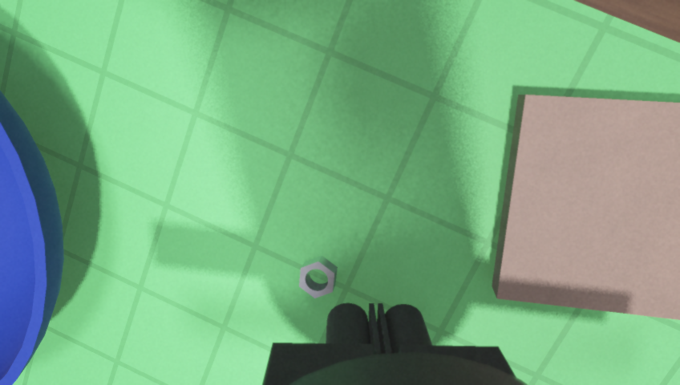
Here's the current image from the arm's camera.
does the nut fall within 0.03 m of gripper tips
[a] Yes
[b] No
a

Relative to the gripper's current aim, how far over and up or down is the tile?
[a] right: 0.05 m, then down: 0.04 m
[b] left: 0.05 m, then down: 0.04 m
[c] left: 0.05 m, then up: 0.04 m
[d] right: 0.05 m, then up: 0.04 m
d

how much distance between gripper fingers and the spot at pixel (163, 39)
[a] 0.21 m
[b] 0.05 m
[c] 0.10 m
c

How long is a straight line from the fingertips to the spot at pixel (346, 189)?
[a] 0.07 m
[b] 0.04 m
b

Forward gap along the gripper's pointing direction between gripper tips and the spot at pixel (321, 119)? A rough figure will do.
0.01 m

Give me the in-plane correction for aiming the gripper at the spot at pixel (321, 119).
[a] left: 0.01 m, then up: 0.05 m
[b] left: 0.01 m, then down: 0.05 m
a

